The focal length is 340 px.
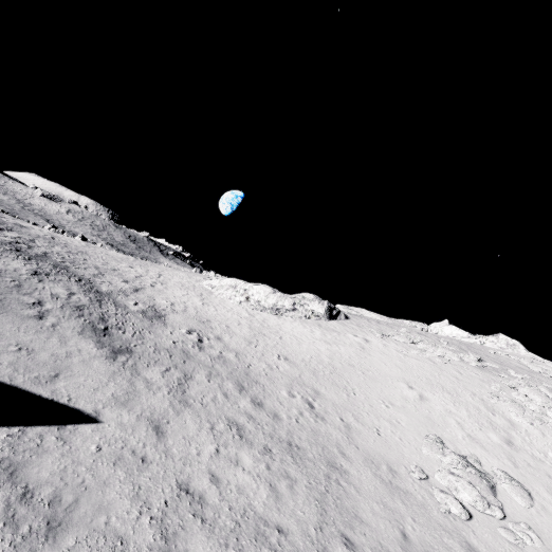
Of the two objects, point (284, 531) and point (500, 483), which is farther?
point (500, 483)

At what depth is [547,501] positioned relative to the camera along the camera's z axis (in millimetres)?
13803

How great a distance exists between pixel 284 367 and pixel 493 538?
11.9 m

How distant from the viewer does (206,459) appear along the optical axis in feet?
33.6

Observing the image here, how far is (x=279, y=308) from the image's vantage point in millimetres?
32025

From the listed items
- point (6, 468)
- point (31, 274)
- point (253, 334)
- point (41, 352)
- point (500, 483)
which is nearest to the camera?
point (6, 468)

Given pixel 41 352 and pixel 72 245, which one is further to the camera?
pixel 72 245

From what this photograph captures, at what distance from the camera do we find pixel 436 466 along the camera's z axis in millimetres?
14248

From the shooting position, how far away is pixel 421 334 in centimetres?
3587

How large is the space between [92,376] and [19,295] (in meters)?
7.19

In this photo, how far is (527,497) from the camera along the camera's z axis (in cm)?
1353

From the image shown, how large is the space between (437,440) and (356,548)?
9072 mm

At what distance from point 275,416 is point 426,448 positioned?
7.26 m

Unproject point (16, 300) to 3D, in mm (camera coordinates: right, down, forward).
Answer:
(-11695, 1203, 15234)

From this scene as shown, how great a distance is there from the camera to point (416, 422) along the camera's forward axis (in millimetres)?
17567

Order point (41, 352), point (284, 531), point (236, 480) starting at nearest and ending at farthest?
point (284, 531) → point (236, 480) → point (41, 352)

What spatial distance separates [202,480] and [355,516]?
16.1 ft

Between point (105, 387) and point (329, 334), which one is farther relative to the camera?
point (329, 334)

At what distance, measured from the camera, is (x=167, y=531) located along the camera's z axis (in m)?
7.34

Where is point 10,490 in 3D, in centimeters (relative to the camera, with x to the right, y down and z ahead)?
(-551, 447, 679)

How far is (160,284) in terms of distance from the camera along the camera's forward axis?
3198 cm

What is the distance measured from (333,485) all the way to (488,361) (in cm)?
2534

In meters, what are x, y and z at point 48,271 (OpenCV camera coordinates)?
(-14.39, -0.18, 21.45)
